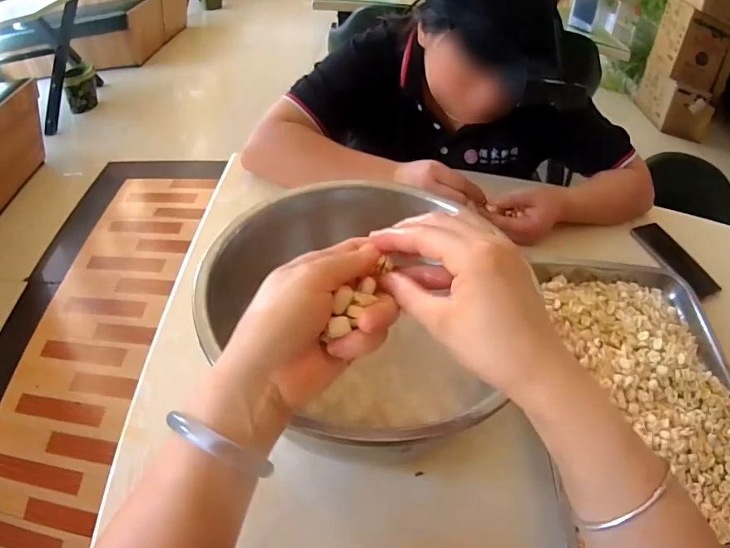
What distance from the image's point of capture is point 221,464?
0.851 feet

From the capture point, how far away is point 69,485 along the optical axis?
102.8 cm

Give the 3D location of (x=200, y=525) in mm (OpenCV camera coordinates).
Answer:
(-92, 138, 250)

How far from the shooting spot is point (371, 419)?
419mm

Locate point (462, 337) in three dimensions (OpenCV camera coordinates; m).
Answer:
(0.053, 0.034, 0.273)

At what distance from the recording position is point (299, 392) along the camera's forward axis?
28.8 centimetres

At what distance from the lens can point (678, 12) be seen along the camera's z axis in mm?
2334

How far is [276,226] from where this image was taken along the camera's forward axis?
0.41 m

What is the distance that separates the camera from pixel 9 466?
1026 millimetres

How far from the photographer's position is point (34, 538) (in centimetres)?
90.8

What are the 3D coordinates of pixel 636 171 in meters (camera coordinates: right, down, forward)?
(0.416, -0.169, 0.700)

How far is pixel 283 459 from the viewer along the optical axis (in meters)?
0.42
